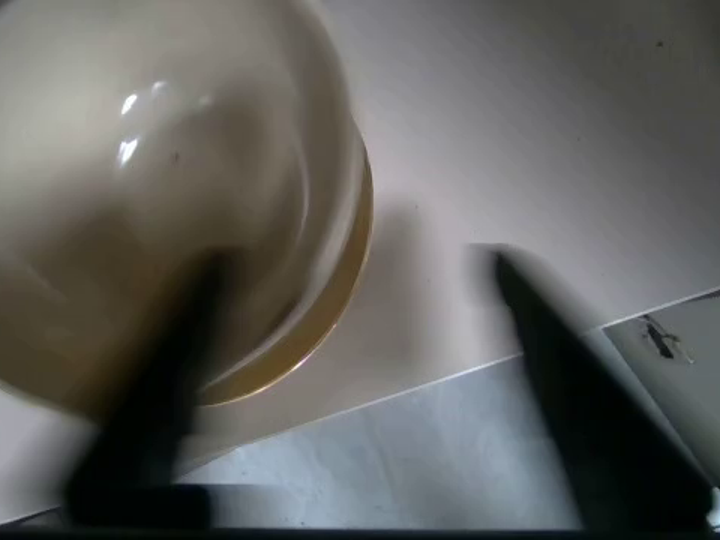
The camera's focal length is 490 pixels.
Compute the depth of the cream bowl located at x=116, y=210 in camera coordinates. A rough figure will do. ~6 inches
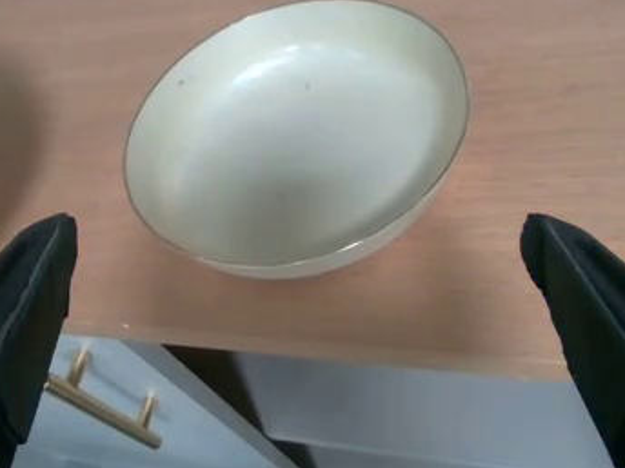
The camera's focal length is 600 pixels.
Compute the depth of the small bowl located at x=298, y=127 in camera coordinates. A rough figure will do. ~11 inches
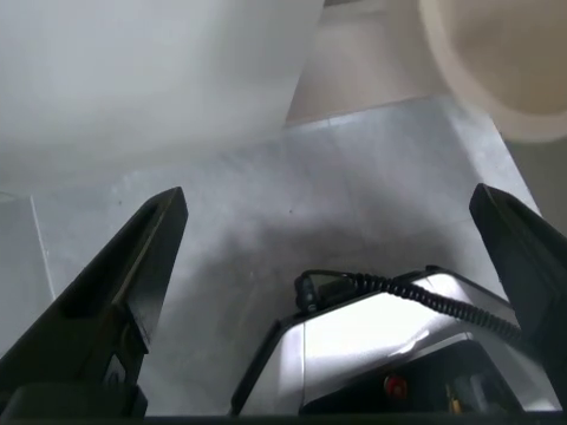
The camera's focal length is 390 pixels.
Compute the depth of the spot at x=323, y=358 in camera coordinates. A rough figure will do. ~20 inches
